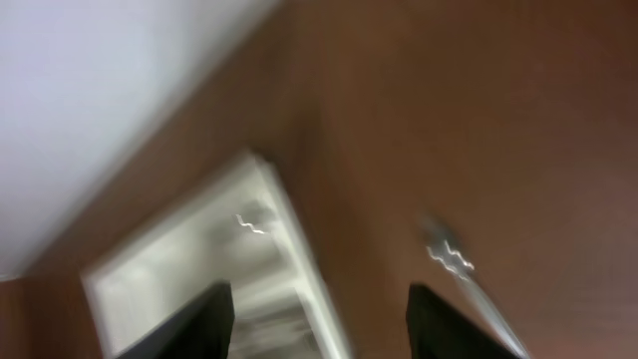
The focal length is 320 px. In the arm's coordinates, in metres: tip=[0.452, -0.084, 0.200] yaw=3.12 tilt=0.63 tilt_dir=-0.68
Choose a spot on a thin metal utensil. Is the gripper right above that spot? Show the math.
Thin metal utensil: pixel (444, 249)
Spot straight below the gripper: (440, 208)
Error right in the image: about 0.004 m
Error up in the image: about -0.036 m
Image right, in the arm's axes = (cos(yaw), sin(yaw)) = (cos(3.12), sin(3.12)) = (-1.000, 0.022)
Image up, in the arm's axes = (-sin(yaw), cos(yaw)) = (-0.022, -1.000)
Move = error right * image right + error up * image up = 0.004 * (-1.000, 0.022) + (-0.036) * (-0.022, -1.000) = (-0.003, 0.036) m
Goal = tip + move = (0.452, -0.084) + (-0.003, 0.036) = (0.449, -0.048) m
Length of the move = sqrt((-0.003)^2 + 0.036^2) = 0.036 m
Lined up (within 0.02 m)? 0.036 >= 0.02, so no
